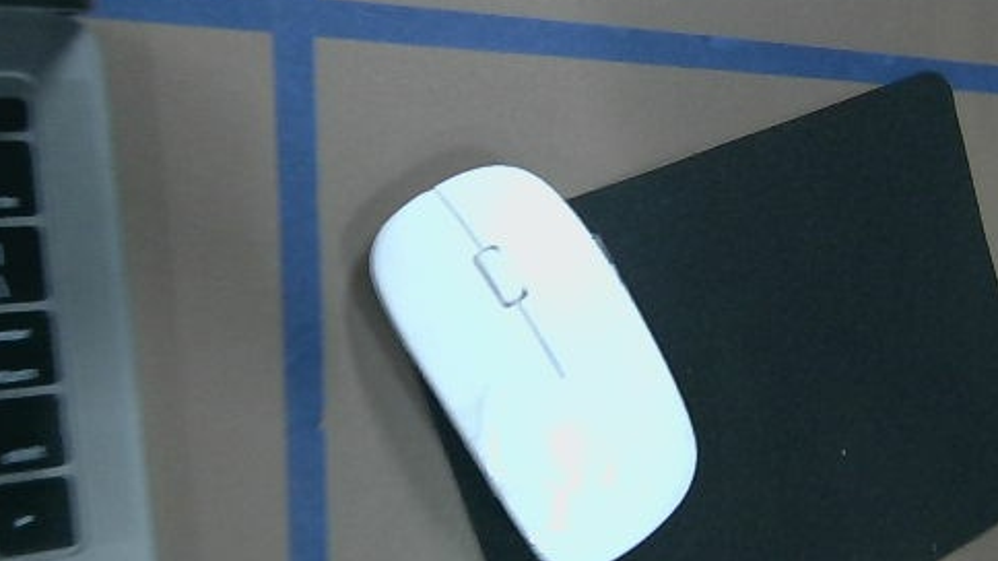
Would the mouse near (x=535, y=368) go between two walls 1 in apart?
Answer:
No
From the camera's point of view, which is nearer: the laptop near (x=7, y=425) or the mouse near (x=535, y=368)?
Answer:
The laptop
